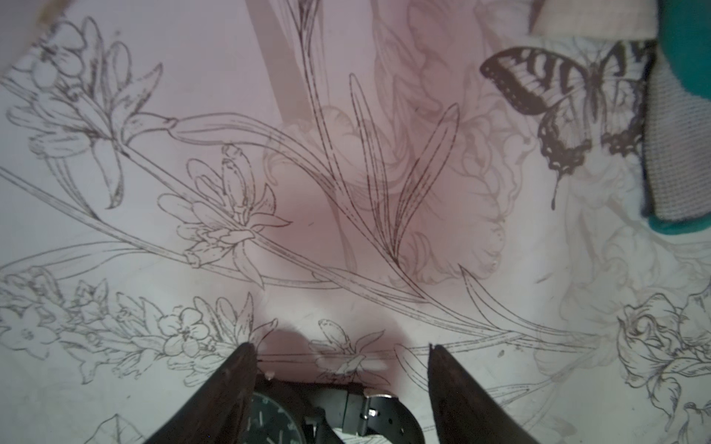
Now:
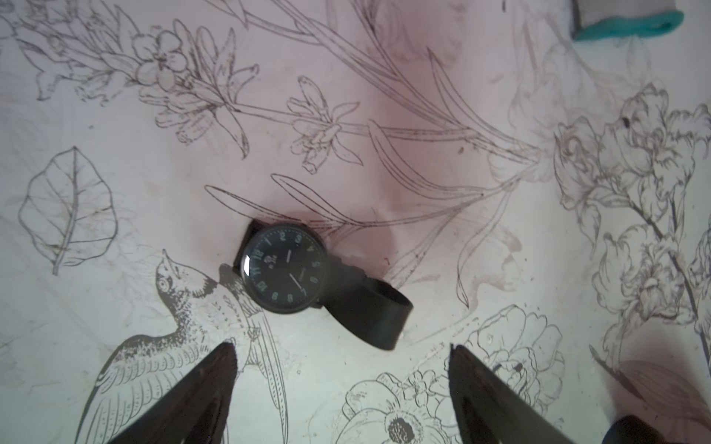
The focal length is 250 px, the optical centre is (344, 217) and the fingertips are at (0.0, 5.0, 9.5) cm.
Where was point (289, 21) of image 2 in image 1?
[306, 274]
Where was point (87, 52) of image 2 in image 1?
[119, 340]
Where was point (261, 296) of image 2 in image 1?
out of view
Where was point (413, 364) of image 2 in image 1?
out of view
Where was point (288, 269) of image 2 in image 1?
out of view
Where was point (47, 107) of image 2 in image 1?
[91, 388]
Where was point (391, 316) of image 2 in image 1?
out of view
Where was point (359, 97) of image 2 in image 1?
[383, 326]
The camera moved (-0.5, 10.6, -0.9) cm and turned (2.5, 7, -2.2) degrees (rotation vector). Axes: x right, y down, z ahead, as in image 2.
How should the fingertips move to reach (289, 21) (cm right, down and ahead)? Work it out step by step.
Same point in image 1: (306, 274)
Lens distortion: small
Corrected for the turn = (306, 274) rotated by (-2.5, -7, 2.2) degrees = (271, 285)
Disparity in y = 285 - 21 = 264 px
Pixels from centre = 285 - 217 = 68 px
Depth = (focal length * move down - pixels from centre * move ahead) / disparity = (250 * 10.6 - 68 * (-0.9)) / 264 = (2650 - (-61.2)) / 264 = 2711.2 / 264 = 10.3 cm
Right of the camera: about -2.3 cm
Down from the camera: about -7.6 cm
Offset = (right, down, depth) - fingertips = (-2.3, -7.6, 10.3) - (0.0, 5.0, 9.5) = (-2.3, -12.6, 0.8) cm
Between the fingers? no
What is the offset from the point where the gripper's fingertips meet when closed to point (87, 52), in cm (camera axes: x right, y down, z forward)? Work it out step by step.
Same point in image 1: (119, 340)
Lens distortion: small
Corrected for the turn = (119, 340) rotated by (-2.5, -7, 2.2) degrees = (44, 361)
Disparity in y = 361 - 52 = 309 px
Pixels from centre = 361 - 217 = 144 px
Depth = (focal length * move down - pixels from centre * move ahead) / disparity = (250 * 10.6 - 144 * (-0.9)) / 309 = (2650 - (-129.6)) / 309 = 2779.6 / 309 = 9.0 cm
Right of the camera: about -9.3 cm
Down from the camera: about -5.6 cm
Offset = (right, down, depth) - fingertips = (-9.3, -5.6, 9.0) - (0.0, 5.0, 9.5) = (-9.3, -10.6, -0.5) cm
Between the fingers? no
